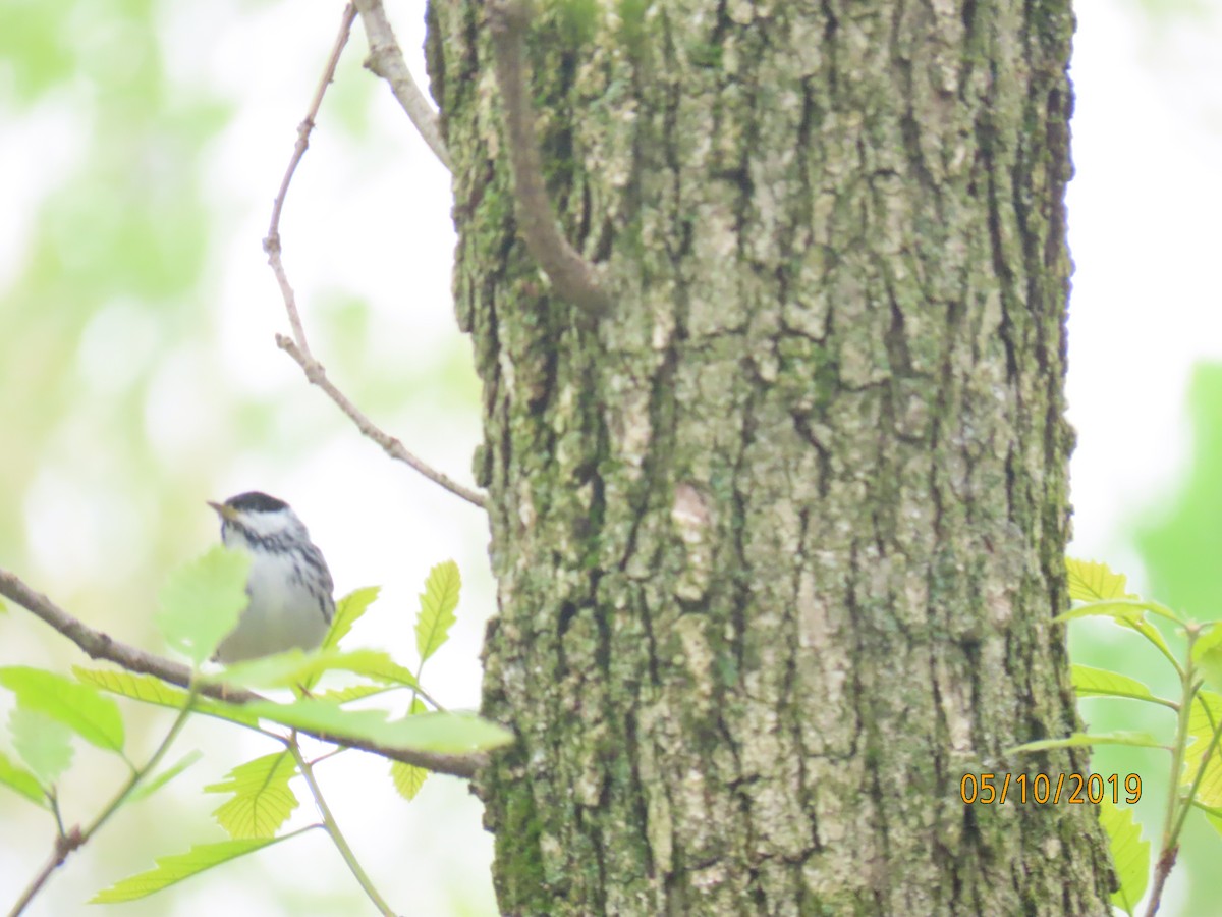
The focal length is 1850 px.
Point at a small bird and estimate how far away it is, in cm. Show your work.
Position in the image: (275, 579)
Opposite edges: (261, 493), (286, 648)
Span in the image = √((286 − 261)² + (648 − 493)²) = 157 px
Physical span ≈ 7.5 cm
Distance = focal length × physical span ÷ span in the image = 1850 × 7.5 ÷ 157 = 88.4 cm
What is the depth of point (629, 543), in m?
0.447
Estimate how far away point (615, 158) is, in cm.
45.1
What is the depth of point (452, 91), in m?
0.481
